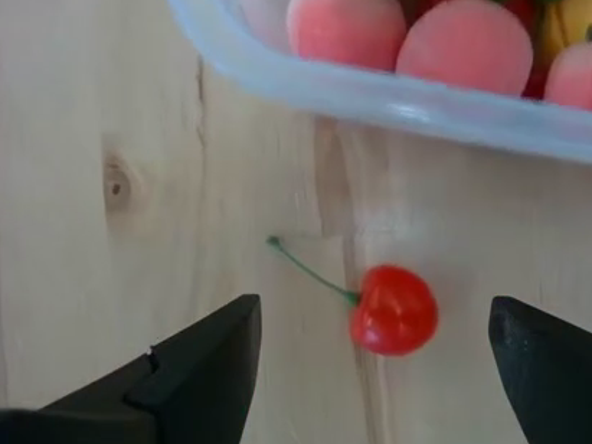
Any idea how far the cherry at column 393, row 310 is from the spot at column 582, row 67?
Around 77 mm.
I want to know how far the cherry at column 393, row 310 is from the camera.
Around 125 mm.
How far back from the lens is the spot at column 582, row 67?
Around 108 mm.
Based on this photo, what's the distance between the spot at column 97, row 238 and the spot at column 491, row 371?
Around 130 mm.
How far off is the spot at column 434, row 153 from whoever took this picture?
Around 146 mm.
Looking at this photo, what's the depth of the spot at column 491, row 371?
Around 143 mm.
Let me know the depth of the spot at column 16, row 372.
Around 146 mm.
